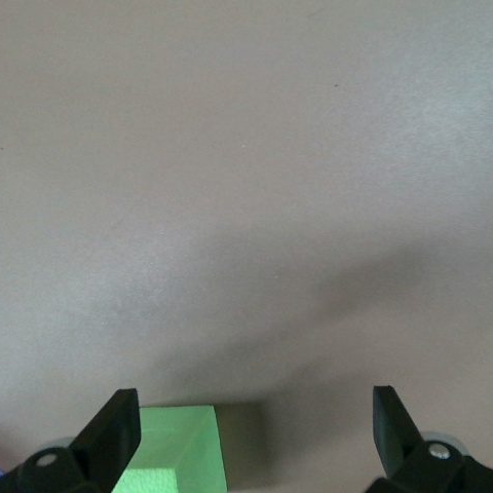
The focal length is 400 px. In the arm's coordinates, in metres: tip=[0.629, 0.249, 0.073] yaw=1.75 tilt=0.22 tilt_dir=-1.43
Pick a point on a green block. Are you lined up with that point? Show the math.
Green block: at (177, 459)
Going straight down, the gripper lands at: (291, 335)
Error right in the image ~ -0.053 m
Error up in the image ~ -0.055 m
Image right, in the arm's axes = (cos(yaw), sin(yaw)) = (cos(1.75), sin(1.75)) = (-0.178, 0.984)
Image up, in the arm's axes = (-sin(yaw), cos(yaw)) = (-0.984, -0.178)
Move = error right * image right + error up * image up = -0.053 * (-0.178, 0.984) + (-0.055) * (-0.984, -0.178) = (0.064, -0.042) m
Target = tip + move = (0.629, 0.249) + (0.064, -0.042) = (0.693, 0.207) m
Length of the move = sqrt(0.064**2 + (-0.042)**2) = 0.077 m
Lined up (within 0.02 m)? 0.077 >= 0.02, so no
